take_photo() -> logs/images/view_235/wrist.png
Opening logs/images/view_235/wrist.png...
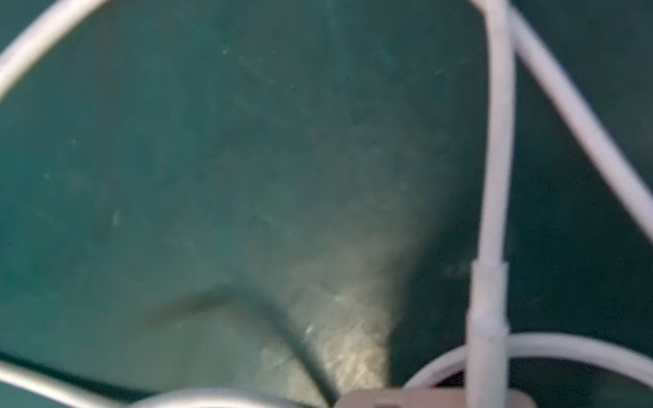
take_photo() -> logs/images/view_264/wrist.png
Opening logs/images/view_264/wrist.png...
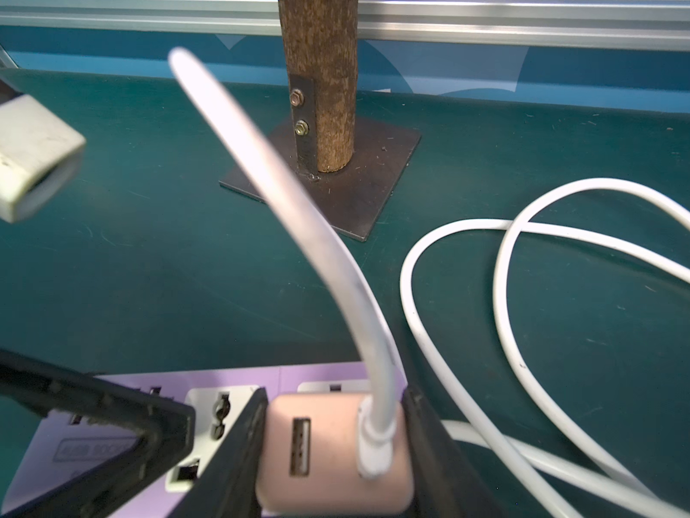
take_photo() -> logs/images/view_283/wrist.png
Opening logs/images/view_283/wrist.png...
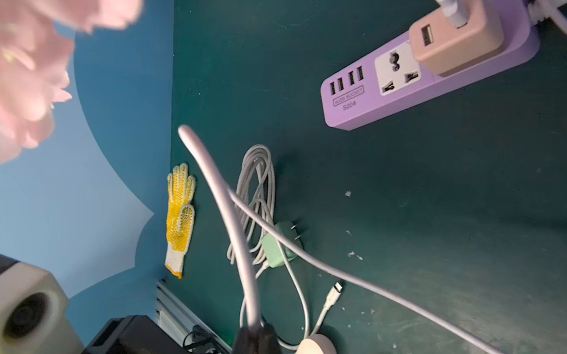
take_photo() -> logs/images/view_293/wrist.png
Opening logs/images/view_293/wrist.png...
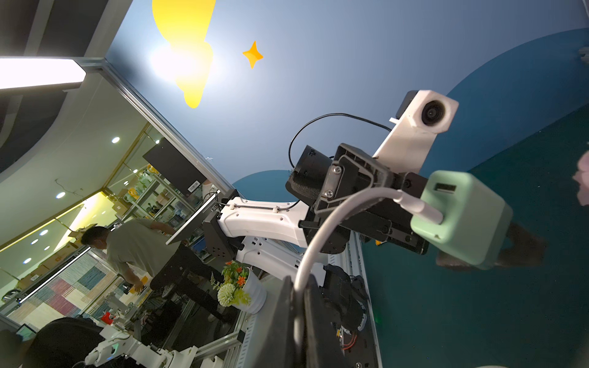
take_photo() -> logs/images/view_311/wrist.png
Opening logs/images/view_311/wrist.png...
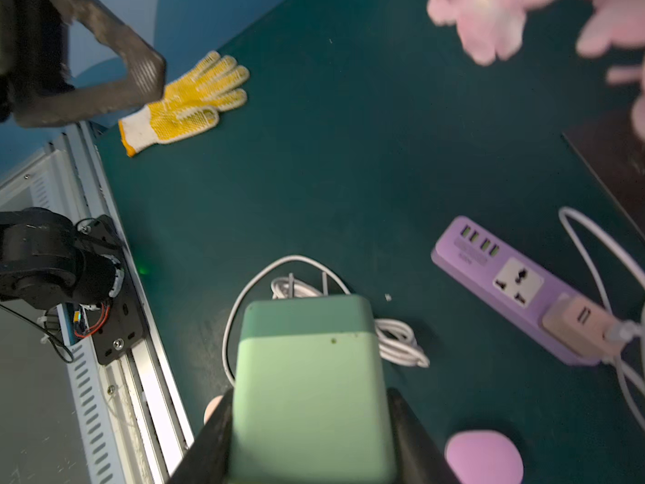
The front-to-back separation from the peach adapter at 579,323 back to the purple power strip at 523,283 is 4.2 cm.
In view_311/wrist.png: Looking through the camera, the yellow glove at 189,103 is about 50.3 cm away.
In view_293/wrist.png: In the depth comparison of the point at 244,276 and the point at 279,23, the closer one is the point at 279,23.
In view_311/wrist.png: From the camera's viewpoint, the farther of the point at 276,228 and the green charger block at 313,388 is the point at 276,228.
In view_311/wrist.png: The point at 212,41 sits 55.2 cm from the camera.
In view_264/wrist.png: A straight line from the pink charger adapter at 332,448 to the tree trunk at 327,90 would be 20.2 cm long.
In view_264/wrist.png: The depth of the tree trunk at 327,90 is 20.3 cm.
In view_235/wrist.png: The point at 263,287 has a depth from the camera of 13.1 cm.
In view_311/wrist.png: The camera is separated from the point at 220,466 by 7.7 cm.
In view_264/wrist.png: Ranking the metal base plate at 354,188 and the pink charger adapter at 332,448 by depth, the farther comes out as the metal base plate.
